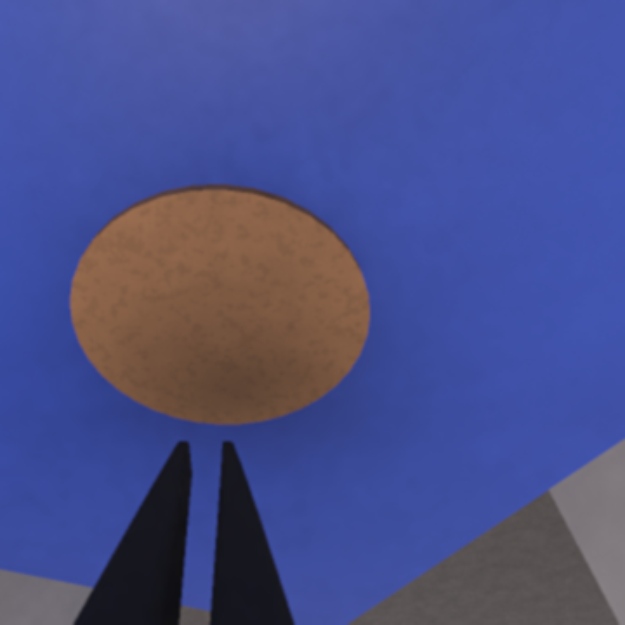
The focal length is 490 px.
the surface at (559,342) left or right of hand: right
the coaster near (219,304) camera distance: 15cm
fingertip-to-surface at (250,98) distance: 9cm
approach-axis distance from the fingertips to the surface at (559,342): 5cm
